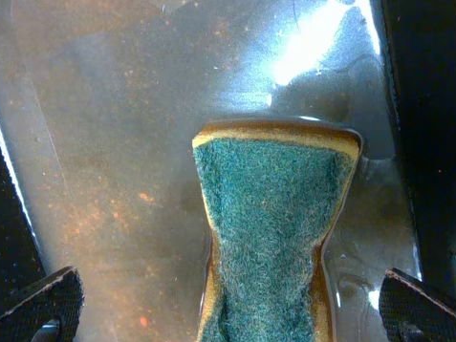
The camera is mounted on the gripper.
gripper advance to level with the sponge at pixel x=271, y=229: 8 millimeters
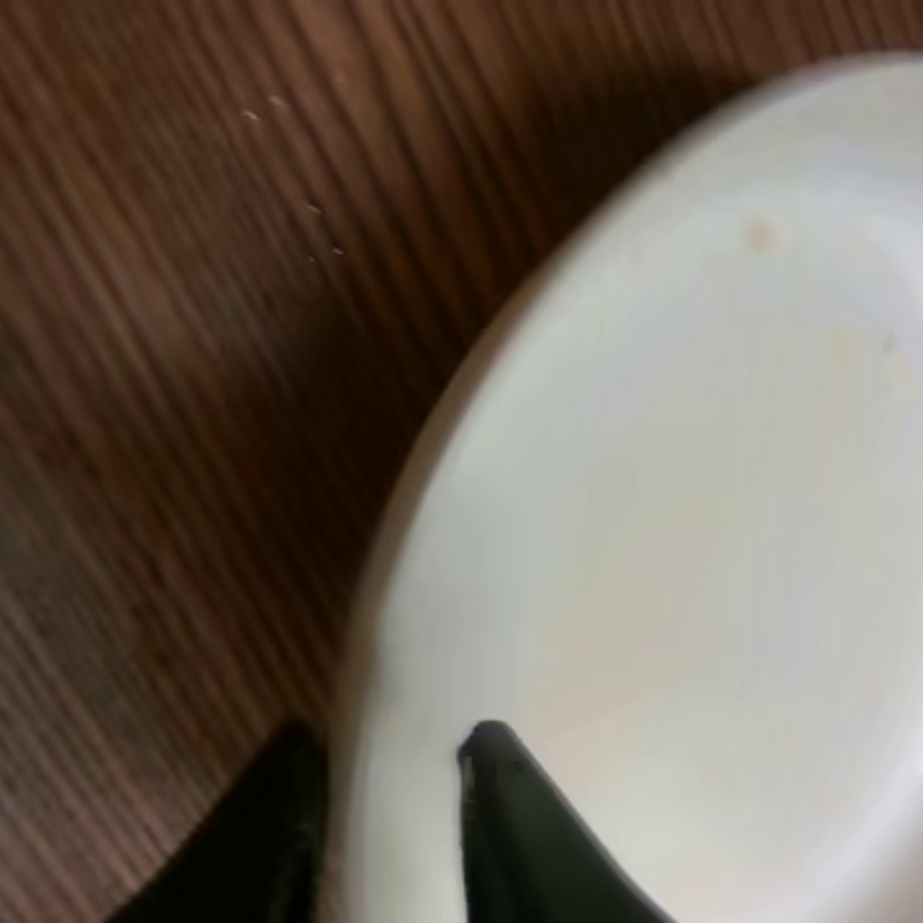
gripper advance to level with the stacked white plate at pixel x=775, y=514: 73 millimeters
